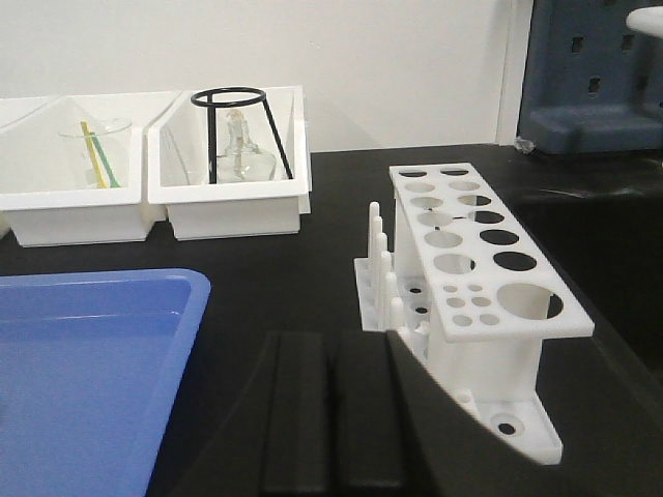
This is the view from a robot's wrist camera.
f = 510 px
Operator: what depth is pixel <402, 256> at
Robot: 0.438 meters
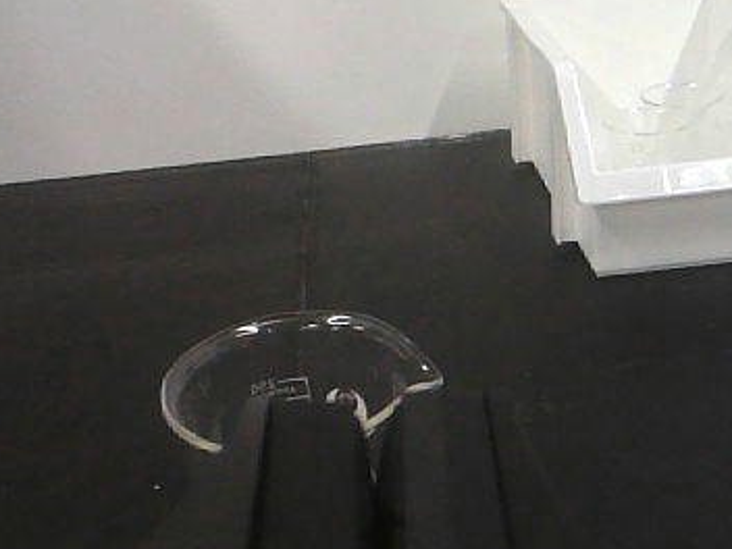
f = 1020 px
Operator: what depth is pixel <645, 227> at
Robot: 0.538 meters
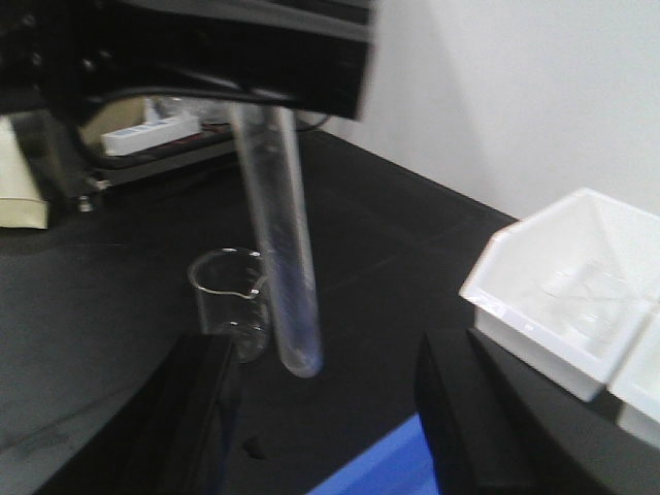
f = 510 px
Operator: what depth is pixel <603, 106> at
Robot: 0.658 meters
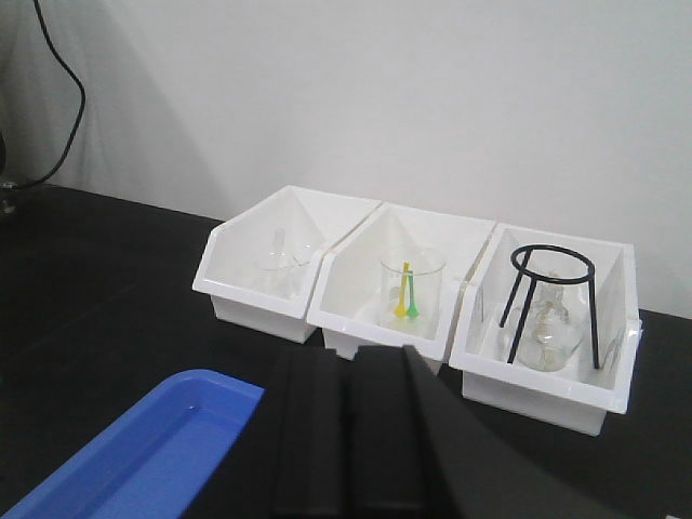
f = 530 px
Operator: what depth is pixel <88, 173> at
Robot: 1.088 meters
